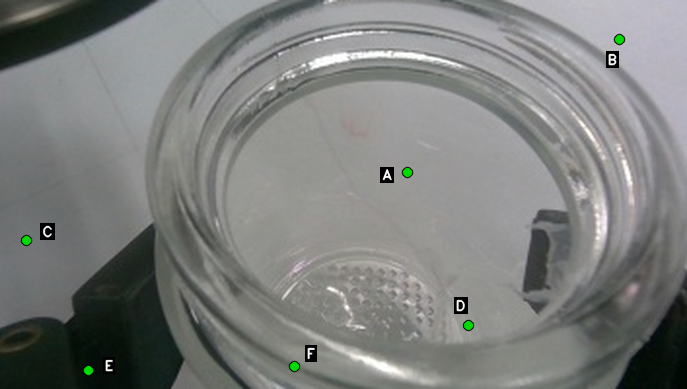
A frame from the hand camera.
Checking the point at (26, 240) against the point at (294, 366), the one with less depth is the point at (294, 366).
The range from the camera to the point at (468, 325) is 17.3 cm.
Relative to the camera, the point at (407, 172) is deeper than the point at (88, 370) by 16.5 cm.
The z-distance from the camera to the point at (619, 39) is 29.2 cm.
